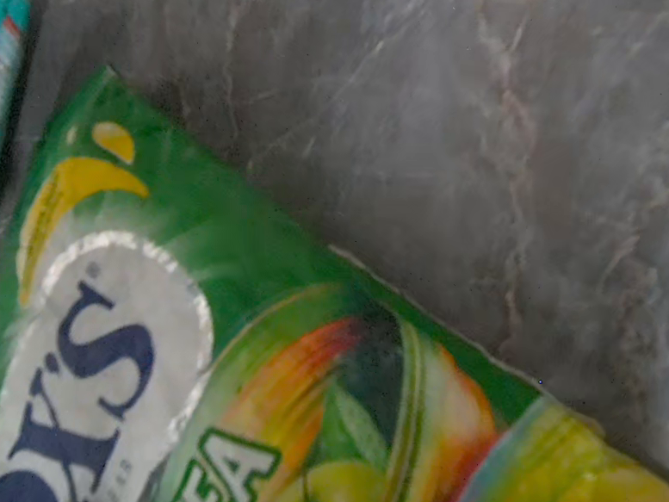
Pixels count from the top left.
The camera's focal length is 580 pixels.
**Does the point at (9, 147) lie farther from the camera than the point at (622, 161)?**
yes

**Between the point at (363, 116) and the point at (9, 147), how far is it in cm?**
8.5 centimeters

**The point at (7, 218) and the point at (472, 258): which is further from the camera?**
the point at (7, 218)

